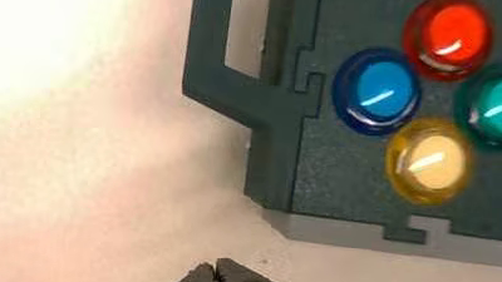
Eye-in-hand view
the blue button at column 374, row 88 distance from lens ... 200 mm
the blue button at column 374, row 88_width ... 31 mm
